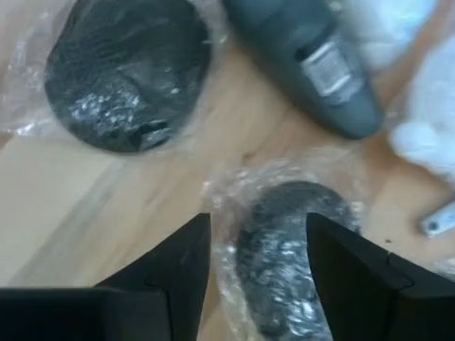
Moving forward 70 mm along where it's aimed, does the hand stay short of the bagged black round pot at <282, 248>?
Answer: no
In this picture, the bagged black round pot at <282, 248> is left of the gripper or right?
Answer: right
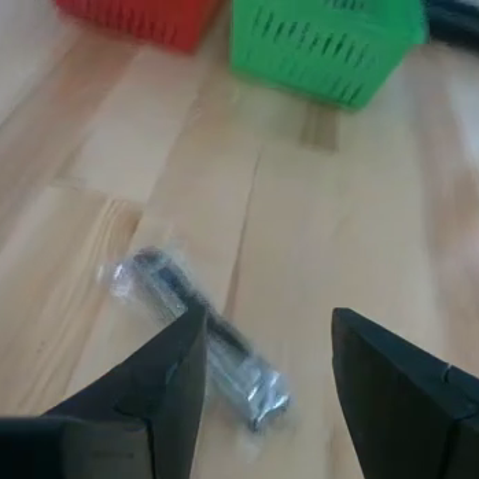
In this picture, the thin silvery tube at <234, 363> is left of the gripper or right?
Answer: left
